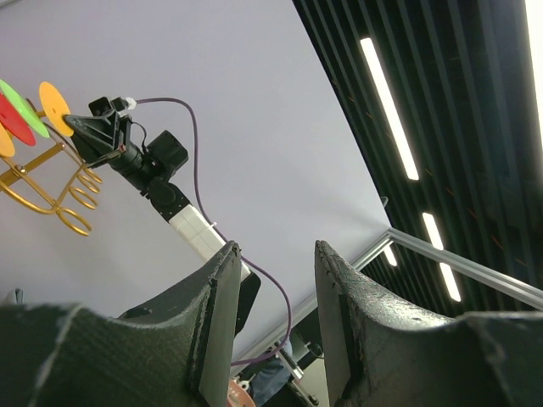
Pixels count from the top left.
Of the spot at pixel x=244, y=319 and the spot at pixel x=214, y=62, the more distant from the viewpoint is the spot at pixel x=214, y=62.
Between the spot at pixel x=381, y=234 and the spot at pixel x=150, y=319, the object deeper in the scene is the spot at pixel x=381, y=234.
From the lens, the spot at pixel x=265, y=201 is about 36.4 inches away.
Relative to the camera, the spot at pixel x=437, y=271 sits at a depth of 144.1 inches.
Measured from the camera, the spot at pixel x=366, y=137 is 123.0 inches away.
